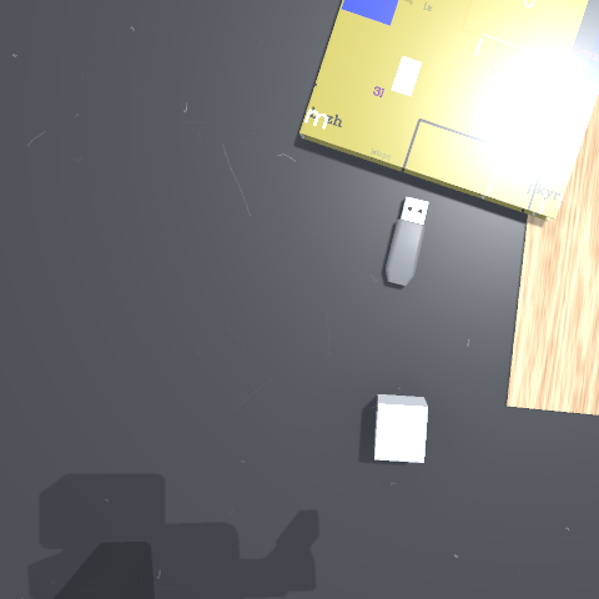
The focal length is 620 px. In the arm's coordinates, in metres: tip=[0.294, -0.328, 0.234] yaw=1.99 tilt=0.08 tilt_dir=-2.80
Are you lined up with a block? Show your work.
Block: at (401, 428)
Going straight down, the gripper lands at: (372, 369)
Gap right in the picture ≈ 0.013 m
Gap up in the picture ≈ -0.024 m
Picture right, in the arm's axes = (cos(yaw), sin(yaw)) = (cos(1.99), sin(1.99)) = (-0.407, 0.913)
Picture up, in the arm's axes = (-sin(yaw), cos(yaw)) = (-0.913, -0.407)
Move = gap right · picture right + gap up · picture up = 0.013 · (-0.407, 0.913) + (-0.024) · (-0.913, -0.407) = (0.017, 0.022) m
Target = tip + move = (0.294, -0.328) + (0.017, 0.022) = (0.311, -0.306) m
Length of the move = √(0.017² + 0.022²) = 0.028 m
Lined up (within 0.02 m)? 0.028 ≥ 0.02, so no
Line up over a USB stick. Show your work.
USB stick: at (407, 241)
Going straight down, the gripper lands at: (372, 369)
Gap right in the picture ≈ 0.019 m
Gap up in the picture ≈ 0.065 m
Picture right, in the arm's axes = (cos(yaw), sin(yaw)) = (cos(1.99), sin(1.99)) = (-0.407, 0.913)
Picture up, in the arm's axes = (-sin(yaw), cos(yaw)) = (-0.913, -0.407)
Move = gap right · picture right + gap up · picture up = 0.019 · (-0.407, 0.913) + 0.065 · (-0.913, -0.407) = (-0.067, -0.009) m
Target = tip + move = (0.294, -0.328) + (-0.067, -0.009) = (0.227, -0.337) m
Length of the move = √((-0.067)² + (-0.009)²) = 0.068 m
Lined up before the move (within 0.02 m)? 0.068 ≥ 0.02, so no
